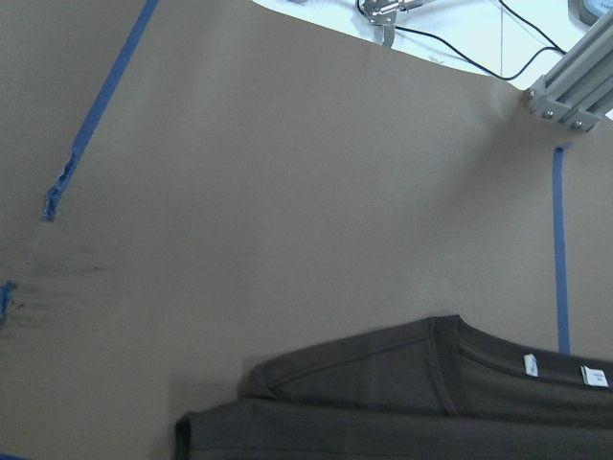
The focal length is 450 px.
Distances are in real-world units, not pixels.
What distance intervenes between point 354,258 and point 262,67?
190mm

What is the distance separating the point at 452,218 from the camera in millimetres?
374

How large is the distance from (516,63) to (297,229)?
47.7 centimetres

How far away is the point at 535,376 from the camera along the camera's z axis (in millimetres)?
333

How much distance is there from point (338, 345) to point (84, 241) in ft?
0.619

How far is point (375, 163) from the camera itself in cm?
37.9

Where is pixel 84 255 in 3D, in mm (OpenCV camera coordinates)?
(-150, 15, 301)

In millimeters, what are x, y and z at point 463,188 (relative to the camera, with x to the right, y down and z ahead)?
(136, -39, 388)

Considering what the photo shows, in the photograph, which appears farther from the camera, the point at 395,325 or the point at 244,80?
the point at 244,80

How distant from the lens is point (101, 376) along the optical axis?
275 millimetres

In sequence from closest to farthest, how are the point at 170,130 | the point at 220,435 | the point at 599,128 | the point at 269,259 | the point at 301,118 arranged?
the point at 220,435 → the point at 269,259 → the point at 170,130 → the point at 301,118 → the point at 599,128

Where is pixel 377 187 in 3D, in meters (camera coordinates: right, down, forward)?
(0.059, -0.038, 0.371)

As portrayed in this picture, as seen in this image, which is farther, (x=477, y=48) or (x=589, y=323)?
(x=477, y=48)

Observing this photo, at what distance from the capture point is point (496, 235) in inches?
14.82

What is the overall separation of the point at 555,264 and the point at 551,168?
99 millimetres

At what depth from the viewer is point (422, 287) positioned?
0.343m

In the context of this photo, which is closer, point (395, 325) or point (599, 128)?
point (395, 325)

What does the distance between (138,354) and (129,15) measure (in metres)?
0.288

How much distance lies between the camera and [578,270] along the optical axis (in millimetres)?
380

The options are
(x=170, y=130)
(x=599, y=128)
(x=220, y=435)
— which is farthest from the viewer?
(x=599, y=128)

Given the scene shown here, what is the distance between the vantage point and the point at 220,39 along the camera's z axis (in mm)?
396

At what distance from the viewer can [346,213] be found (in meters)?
0.355

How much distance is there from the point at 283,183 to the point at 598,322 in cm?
28.0
